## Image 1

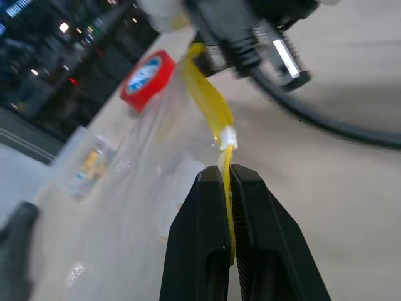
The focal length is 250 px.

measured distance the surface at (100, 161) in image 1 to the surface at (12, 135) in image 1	40 cm
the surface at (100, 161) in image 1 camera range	41 cm
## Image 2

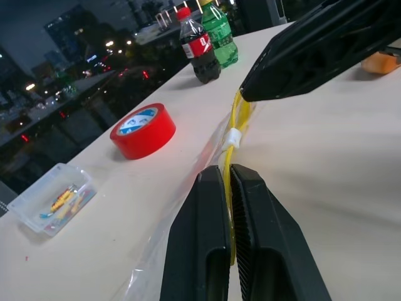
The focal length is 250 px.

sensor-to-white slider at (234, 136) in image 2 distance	11 cm
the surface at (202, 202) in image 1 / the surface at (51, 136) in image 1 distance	74 cm
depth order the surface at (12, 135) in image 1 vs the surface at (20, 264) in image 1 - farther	the surface at (12, 135) in image 1
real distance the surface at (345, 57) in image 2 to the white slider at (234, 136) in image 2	5 cm
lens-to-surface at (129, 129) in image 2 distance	43 cm
